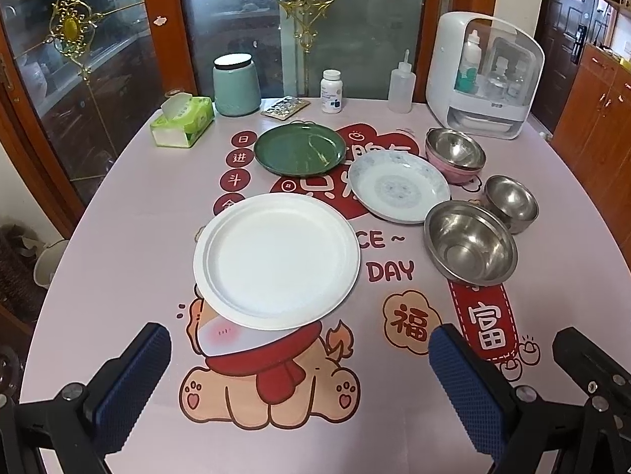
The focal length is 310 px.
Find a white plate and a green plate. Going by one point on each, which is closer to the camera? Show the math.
White plate: pixel (276, 260), depth ≈ 43.2 cm
Green plate: pixel (299, 148), depth ≈ 59.1 cm
Depths: 43.2 < 59.1
Closer to the camera: white plate
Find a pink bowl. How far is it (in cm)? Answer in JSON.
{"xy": [455, 152], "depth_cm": 52.8}
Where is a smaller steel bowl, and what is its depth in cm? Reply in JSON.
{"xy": [510, 200], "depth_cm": 45.0}
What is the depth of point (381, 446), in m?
0.275
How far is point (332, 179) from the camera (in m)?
0.542
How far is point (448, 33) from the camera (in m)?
0.506
